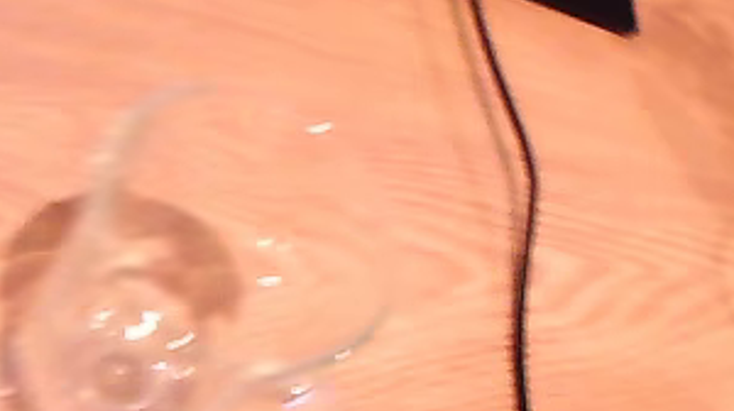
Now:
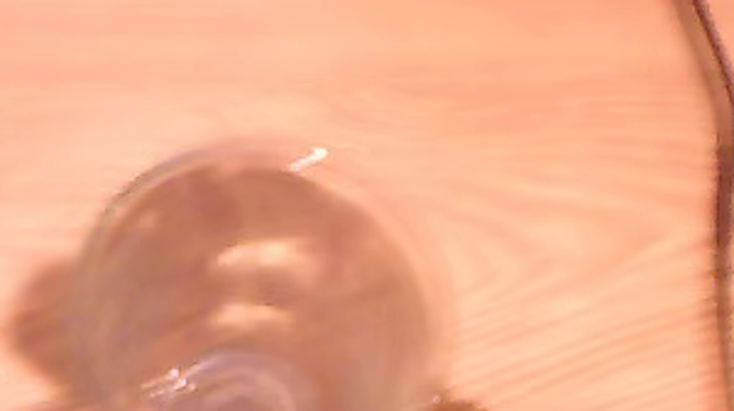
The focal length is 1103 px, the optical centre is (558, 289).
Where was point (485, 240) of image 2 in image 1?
[325, 261]
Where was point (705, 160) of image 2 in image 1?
[504, 221]
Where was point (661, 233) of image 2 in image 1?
[471, 275]
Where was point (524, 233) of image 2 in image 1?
[359, 260]
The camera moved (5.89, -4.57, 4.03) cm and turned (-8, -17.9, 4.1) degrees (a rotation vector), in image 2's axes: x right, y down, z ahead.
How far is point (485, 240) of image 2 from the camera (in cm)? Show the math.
Same point in image 1: (325, 261)
Lens distortion: small
Corrected for the turn = (325, 261) rotated by (8, 17.9, -4.1) degrees = (666, 110)
Disparity in x = 666 - 485 = 181 px
Pixels from centre = 666 - 558 = 108 px
Depth = (focal length × move right - pixels from centre × move ahead) / disparity = (1103 × 5.89 - 108 × 4.03) / 181 = (6496.67 - 435.24) / 181 = 6061.43 / 181 = 33.5 cm
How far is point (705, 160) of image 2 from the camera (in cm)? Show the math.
Same point in image 1: (504, 221)
Lens distortion: small
Corrected for the turn = (504, 221) rotated by (8, 17.9, -4.1) degrees = (847, 49)
Disparity in x = 847 - 705 = 142 px
Pixels from centre = 847 - 558 = 289 px
Depth = (focal length × move right - pixels from centre × move ahead) / disparity = (1103 × 5.89 - 289 × 4.03) / 142 = (6496.67 - 1164.67) / 142 = 5332 / 142 = 37.5 cm
